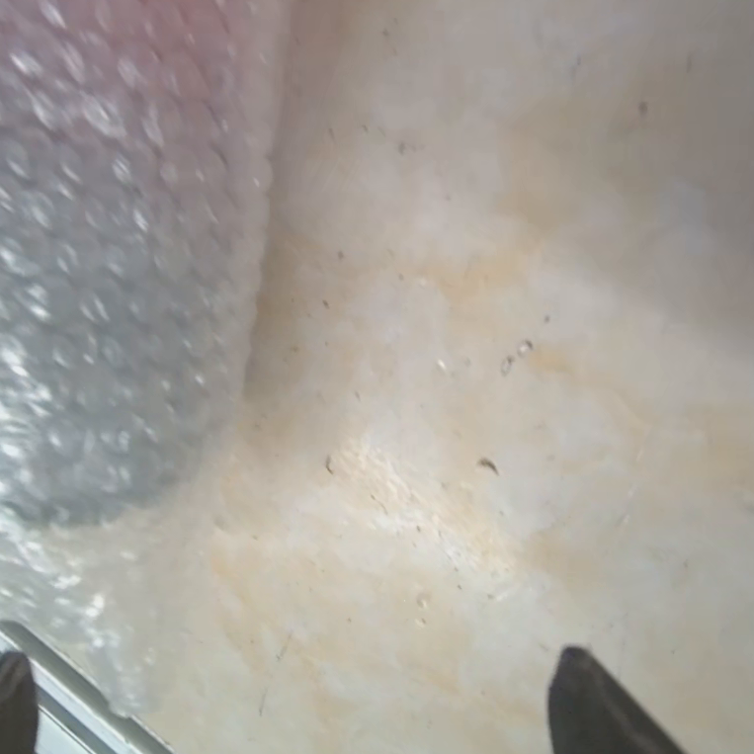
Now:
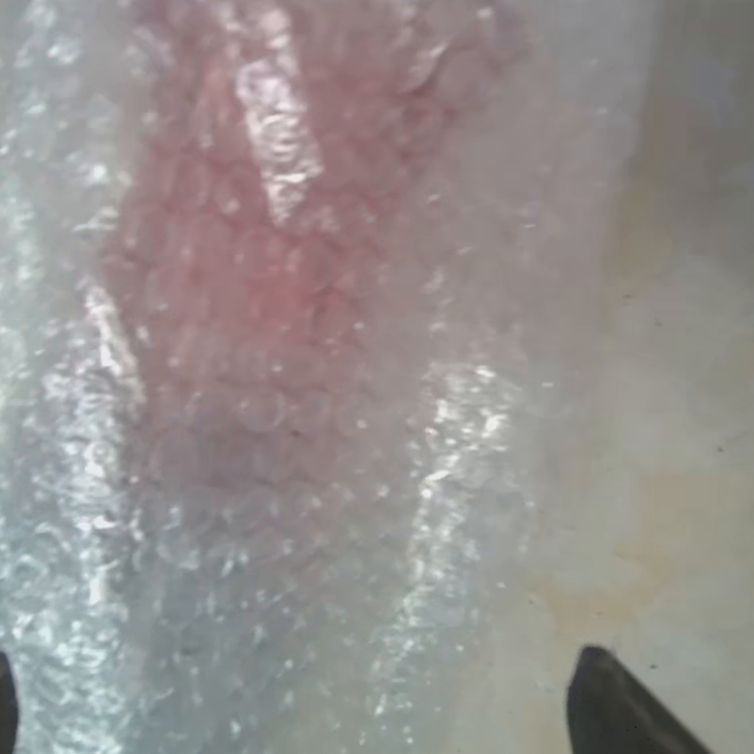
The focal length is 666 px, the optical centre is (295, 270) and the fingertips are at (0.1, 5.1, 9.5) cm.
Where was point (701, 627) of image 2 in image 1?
[585, 264]
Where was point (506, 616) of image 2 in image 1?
[401, 306]
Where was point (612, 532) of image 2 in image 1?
[485, 191]
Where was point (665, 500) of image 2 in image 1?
[531, 140]
